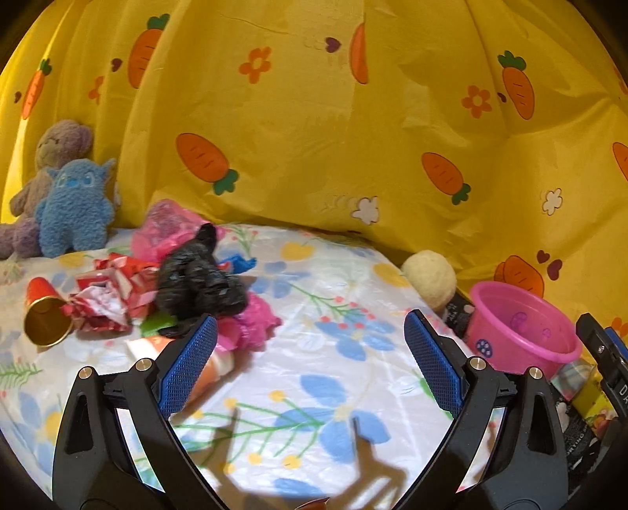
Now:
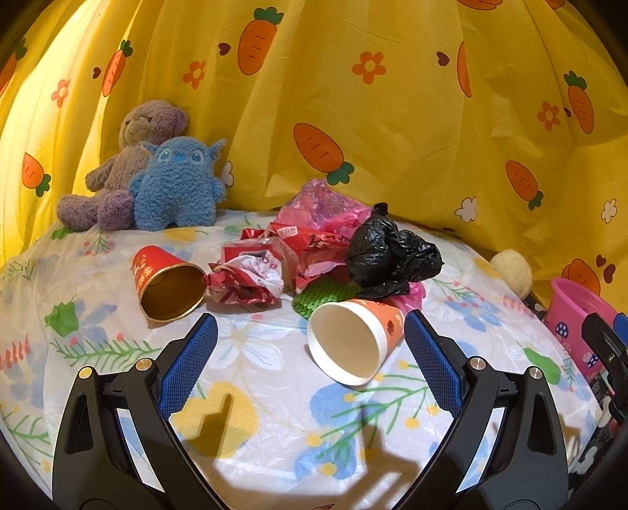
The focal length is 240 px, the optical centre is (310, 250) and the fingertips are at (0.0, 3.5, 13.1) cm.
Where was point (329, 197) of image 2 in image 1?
[169, 219]
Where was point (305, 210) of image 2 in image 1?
[145, 235]
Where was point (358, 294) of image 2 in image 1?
[161, 329]
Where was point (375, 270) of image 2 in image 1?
[175, 305]
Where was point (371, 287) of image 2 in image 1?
[179, 321]
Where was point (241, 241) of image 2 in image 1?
[90, 272]
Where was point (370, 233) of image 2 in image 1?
[165, 266]
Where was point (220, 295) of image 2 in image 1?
[80, 323]
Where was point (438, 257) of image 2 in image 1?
[235, 291]
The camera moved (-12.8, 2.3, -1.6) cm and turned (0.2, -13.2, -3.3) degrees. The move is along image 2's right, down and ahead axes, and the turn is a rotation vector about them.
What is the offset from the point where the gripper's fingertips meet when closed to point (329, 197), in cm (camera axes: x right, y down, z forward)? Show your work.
Same point in image 1: (169, 219)
Lens distortion: too large to triangulate
Depth by eye ≈ 29.7 cm
Right of the camera = (x - centre x) · depth / focal length = (329 - 310) · 29.7 / 240 = 2.4 cm
Down from the camera = (y - centre y) · depth / focal length = (197 - 250) · 29.7 / 240 = -6.6 cm
From the fingertips = (right, down, depth) - fingertips = (2.4, -6.6, 29.7) - (0.0, 3.5, 13.1) = (2.4, -10.1, 16.6) cm
Would closing now pinch that exact spot? no
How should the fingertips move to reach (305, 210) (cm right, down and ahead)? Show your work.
Same point in image 1: (145, 235)
Lens distortion: too large to triangulate
Depth by eye ≈ 29.1 cm
Right of the camera = (x - centre x) · depth / focal length = (305 - 310) · 29.1 / 240 = -0.6 cm
Down from the camera = (y - centre y) · depth / focal length = (210 - 250) · 29.1 / 240 = -4.8 cm
From the fingertips = (right, down, depth) - fingertips = (-0.6, -4.8, 29.1) - (0.0, 3.5, 13.1) = (-0.6, -8.3, 16.0) cm
Would closing now pinch that exact spot? no
